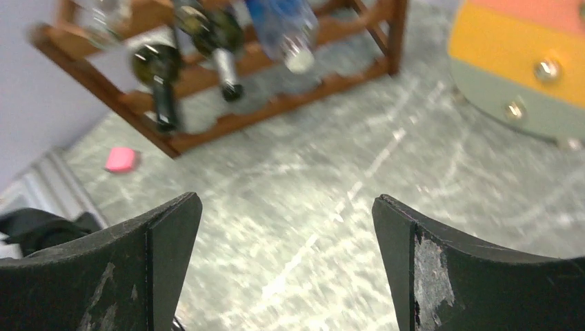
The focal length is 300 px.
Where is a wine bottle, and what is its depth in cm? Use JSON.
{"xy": [196, 20], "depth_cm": 29.5}
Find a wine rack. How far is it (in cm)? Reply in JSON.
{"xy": [57, 39], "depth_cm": 31.6}
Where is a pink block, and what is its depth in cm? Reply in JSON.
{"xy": [121, 161], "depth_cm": 53.8}
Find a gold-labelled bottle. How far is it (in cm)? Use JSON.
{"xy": [157, 56], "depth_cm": 41.2}
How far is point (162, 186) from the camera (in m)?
0.518
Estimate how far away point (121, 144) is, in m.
0.582
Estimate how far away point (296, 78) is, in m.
0.566
